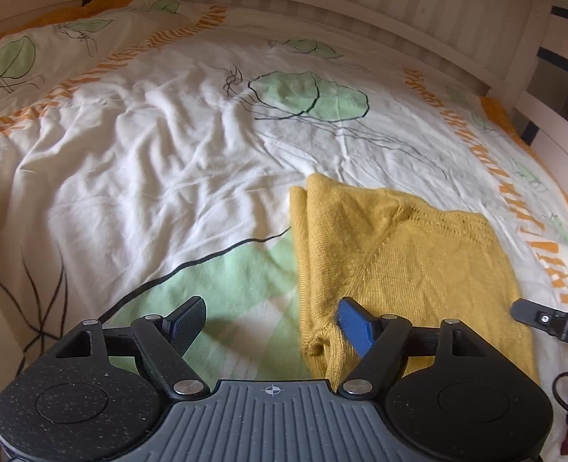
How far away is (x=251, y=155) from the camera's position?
0.283m

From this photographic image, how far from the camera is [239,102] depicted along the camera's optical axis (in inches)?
14.79

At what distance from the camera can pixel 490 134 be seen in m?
0.684

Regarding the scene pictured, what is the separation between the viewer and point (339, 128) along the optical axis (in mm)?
394

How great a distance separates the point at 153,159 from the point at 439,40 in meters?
1.321

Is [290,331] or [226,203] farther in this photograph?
[226,203]

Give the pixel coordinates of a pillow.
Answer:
[45, 49]

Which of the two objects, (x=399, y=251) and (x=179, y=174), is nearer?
(x=399, y=251)

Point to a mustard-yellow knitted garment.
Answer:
[398, 265]

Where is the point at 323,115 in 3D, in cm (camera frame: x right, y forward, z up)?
(6.3, 41.7, 17.8)

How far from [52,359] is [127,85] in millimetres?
431

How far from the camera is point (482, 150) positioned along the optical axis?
0.550 metres

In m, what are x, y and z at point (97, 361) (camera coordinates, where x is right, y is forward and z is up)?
(-0.051, 0.061, -0.036)

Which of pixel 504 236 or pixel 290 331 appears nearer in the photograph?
pixel 290 331

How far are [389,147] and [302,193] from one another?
216mm

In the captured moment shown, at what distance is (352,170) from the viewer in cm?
31.3

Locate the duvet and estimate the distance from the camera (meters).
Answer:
(152, 165), 0.229 meters

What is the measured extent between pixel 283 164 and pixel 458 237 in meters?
0.182

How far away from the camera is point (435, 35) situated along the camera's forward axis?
91.2 cm

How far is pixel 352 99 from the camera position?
480 millimetres
